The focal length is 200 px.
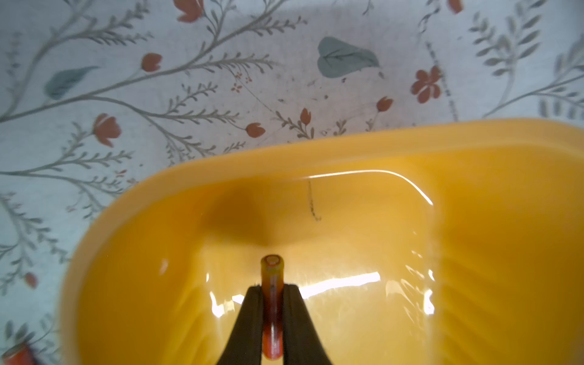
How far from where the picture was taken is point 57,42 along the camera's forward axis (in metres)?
0.101

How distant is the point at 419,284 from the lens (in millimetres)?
115

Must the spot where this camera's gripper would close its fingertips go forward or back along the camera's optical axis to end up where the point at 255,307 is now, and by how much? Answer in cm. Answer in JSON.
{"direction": "back", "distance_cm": 2.4}

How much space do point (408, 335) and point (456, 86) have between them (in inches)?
5.22

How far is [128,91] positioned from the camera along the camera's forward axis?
104 mm

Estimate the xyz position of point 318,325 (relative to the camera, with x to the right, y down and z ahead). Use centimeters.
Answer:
(2.4, 7.9, 11.9)

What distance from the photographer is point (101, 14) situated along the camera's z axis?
0.327 feet

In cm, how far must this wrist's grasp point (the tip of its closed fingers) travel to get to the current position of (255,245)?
3.0

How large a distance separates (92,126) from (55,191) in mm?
41

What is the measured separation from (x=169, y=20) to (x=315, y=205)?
0.114 metres

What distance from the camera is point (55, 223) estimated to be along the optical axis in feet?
0.380

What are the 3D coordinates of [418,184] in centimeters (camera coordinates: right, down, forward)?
(7.4, 0.2, 10.7)

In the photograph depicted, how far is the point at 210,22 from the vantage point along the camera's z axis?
0.101 meters

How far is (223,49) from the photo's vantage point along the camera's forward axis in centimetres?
10.3

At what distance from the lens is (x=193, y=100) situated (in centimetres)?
10.6

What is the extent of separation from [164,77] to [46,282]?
0.135m

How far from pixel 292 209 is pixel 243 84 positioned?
0.220 ft

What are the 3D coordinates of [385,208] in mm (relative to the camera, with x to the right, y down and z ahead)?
(58, 14, 110)

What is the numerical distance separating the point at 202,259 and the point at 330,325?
83 mm

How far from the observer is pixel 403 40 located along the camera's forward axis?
0.100m

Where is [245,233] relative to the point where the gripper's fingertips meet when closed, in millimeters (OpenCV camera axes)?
(-19, -22, 21)

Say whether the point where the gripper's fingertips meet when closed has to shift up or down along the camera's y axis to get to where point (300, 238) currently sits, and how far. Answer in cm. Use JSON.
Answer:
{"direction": "up", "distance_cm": 2.0}
